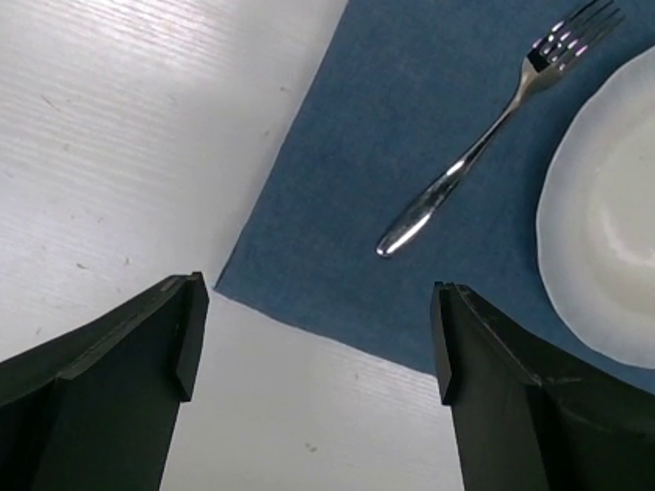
depth excess of the point at (460,433) over the point at (108,379): 3 cm
the point at (146,99) camera distance: 33 cm
deeper of the point at (25,357) and the point at (97,282): The point at (97,282)
the point at (443,268) / the point at (97,282) distance: 21 cm
the point at (418,249) depth (from camera): 37 cm
